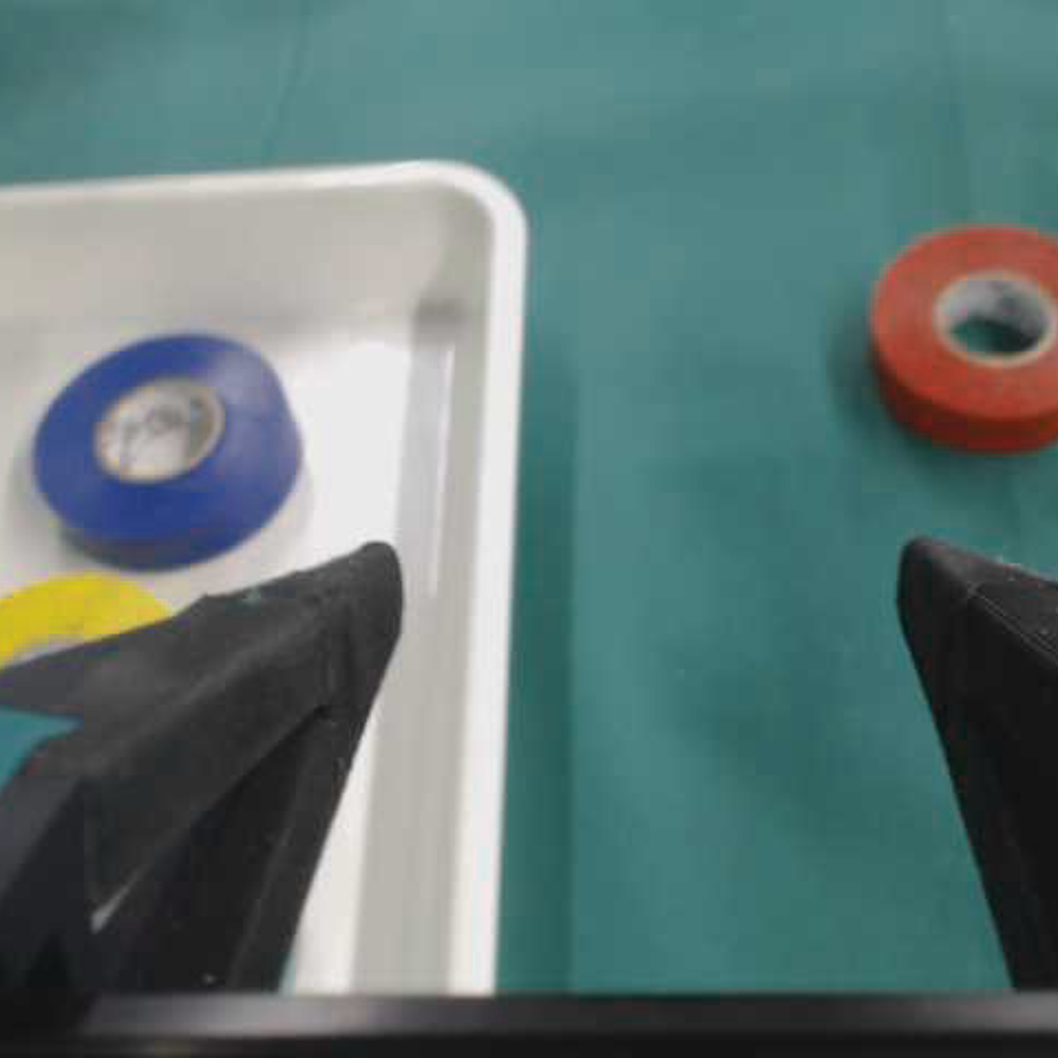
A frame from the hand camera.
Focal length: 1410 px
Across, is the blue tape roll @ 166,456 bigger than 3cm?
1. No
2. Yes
2. Yes

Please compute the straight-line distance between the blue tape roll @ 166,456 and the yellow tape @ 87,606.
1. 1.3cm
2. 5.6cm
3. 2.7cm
2. 5.6cm

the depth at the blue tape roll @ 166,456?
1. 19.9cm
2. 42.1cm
2. 42.1cm

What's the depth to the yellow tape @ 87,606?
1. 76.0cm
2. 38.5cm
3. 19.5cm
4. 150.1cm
2. 38.5cm

